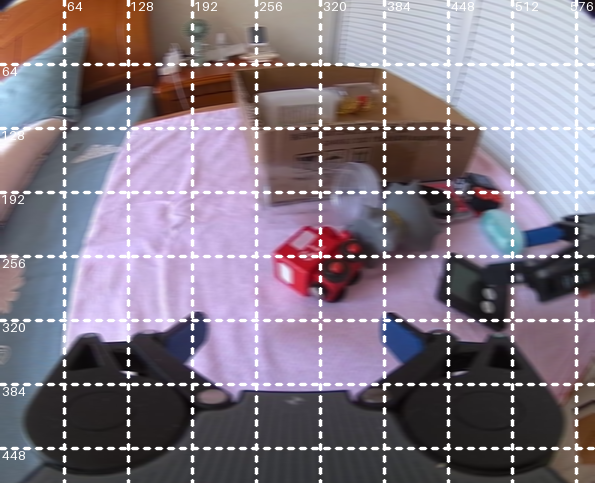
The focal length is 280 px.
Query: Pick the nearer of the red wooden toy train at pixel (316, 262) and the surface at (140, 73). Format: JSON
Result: {"answer": "red wooden toy train at pixel (316, 262)"}
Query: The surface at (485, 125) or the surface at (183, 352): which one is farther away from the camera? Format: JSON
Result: {"answer": "surface at (485, 125)"}
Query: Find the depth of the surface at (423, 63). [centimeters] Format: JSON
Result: {"answer_cm": 65.5}
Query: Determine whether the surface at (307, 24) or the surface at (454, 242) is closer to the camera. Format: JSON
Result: {"answer": "surface at (454, 242)"}
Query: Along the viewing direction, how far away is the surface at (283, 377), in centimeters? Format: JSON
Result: {"answer_cm": 15.5}
